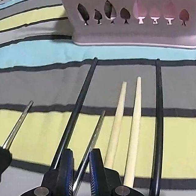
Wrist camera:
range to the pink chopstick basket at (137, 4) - 14.9 cm
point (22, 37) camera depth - 24.0 cm
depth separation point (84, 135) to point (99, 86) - 2.4 cm
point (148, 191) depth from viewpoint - 10.3 cm
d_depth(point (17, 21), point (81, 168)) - 16.2 cm
